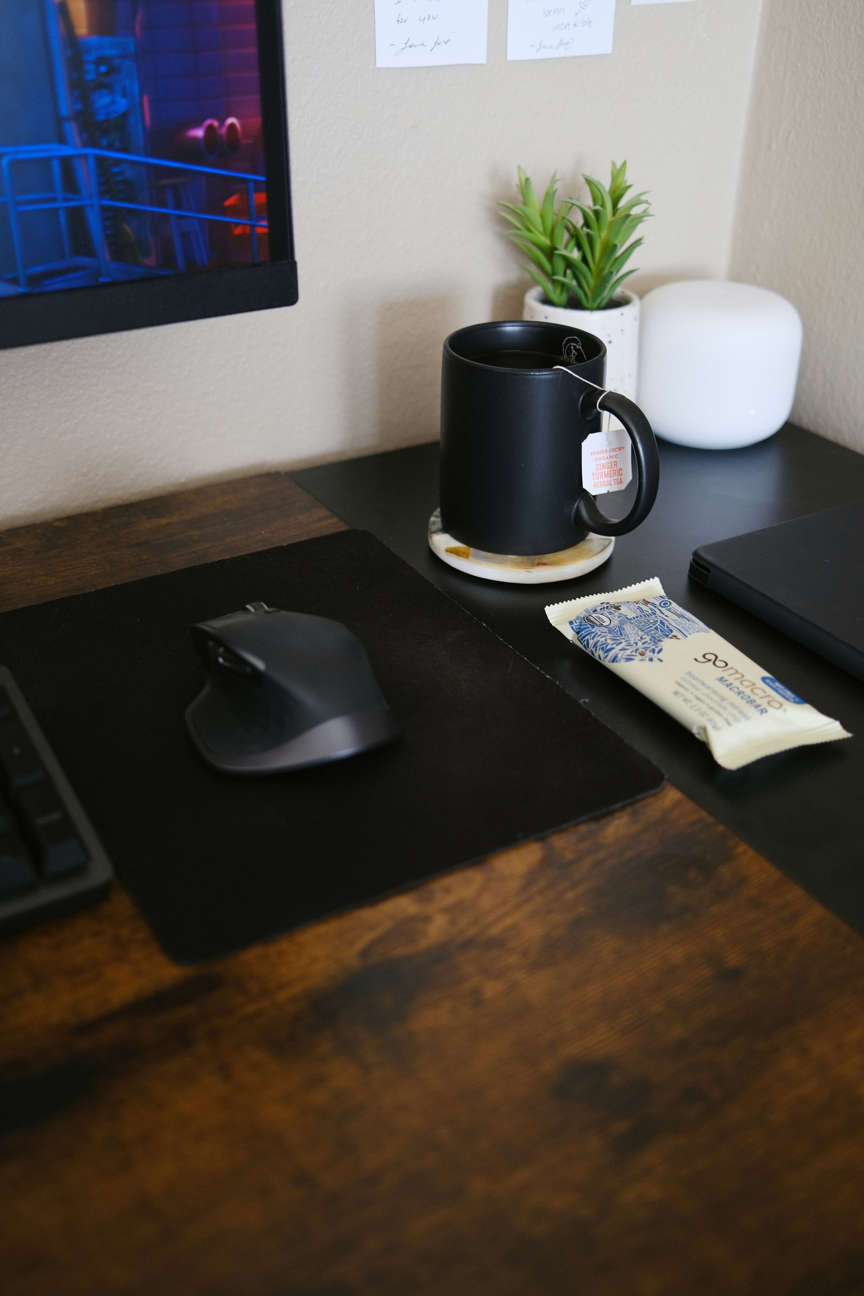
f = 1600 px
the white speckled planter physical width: 0.080 m
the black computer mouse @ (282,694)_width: 0.083 m
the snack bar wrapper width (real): 0.044 m
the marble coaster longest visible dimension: 0.093 m
